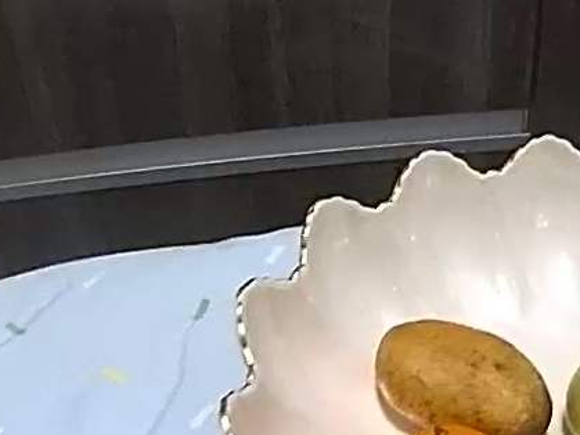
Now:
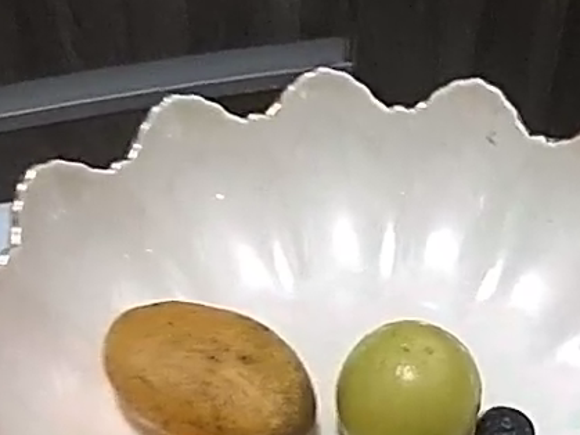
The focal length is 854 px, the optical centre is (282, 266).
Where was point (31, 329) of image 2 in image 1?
[315, 335]
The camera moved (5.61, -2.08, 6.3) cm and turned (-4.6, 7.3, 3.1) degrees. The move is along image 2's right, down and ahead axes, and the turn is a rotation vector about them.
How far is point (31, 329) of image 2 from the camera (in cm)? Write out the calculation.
Same point in image 1: (315, 335)
Lens distortion: too large to triangulate
Estimated depth ≈ 28.4 cm
